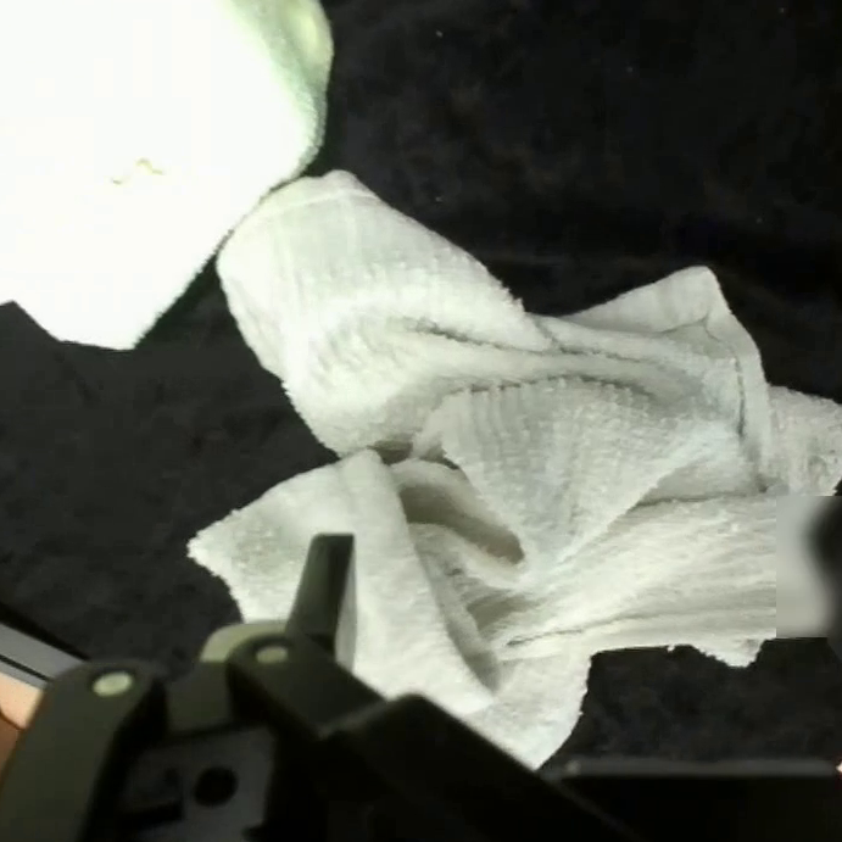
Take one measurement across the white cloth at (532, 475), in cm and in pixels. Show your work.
True span ≈ 18.0 cm
Edge pixels: (246, 339), (777, 592)
Apparent span = √((777 - 246)² + (592 - 339)²) = 588 px
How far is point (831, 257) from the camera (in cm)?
26.6
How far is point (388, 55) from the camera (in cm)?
26.3
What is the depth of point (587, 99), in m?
0.260
